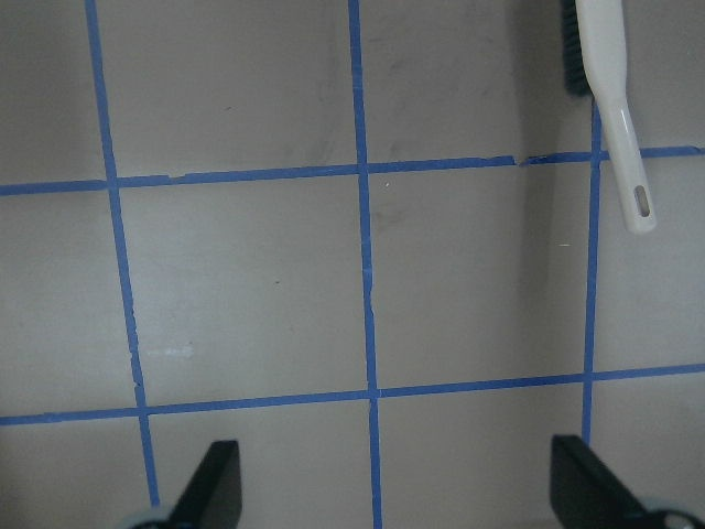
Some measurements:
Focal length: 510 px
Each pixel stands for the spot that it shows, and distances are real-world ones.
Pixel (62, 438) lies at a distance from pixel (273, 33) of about 471 millimeters.
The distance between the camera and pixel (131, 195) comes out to 499 millimeters.
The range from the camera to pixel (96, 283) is 513 millimeters.
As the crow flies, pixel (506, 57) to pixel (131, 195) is 390 millimeters.
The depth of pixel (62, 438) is 540 millimeters.
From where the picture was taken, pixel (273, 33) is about 480 millimeters away.
